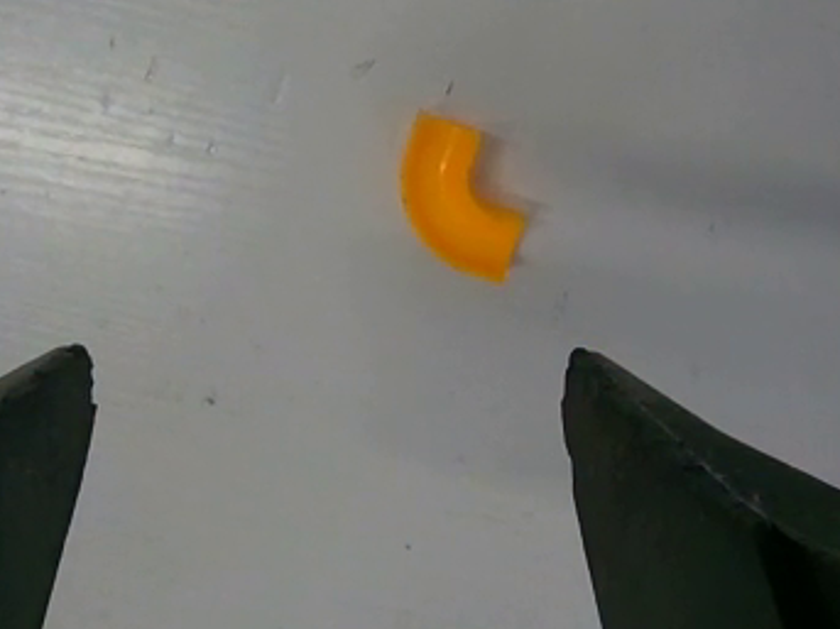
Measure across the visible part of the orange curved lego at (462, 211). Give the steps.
Physical span ≈ 4.2 cm
Opposite edges: (417, 122), (498, 280)
Apparent span = √((498 − 417)² + (280 − 122)²) = 178 px
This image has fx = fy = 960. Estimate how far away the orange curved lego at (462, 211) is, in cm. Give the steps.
Depth = focal length × physical span ÷ apparent span = 960 × 4.2 ÷ 178 = 22.7 cm
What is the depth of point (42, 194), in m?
0.24
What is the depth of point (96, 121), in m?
0.23
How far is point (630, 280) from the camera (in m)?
0.23
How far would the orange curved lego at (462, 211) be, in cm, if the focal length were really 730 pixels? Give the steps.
Depth = focal length × physical span ÷ apparent span = 730 × 4.2 ÷ 178 = 17.2 cm
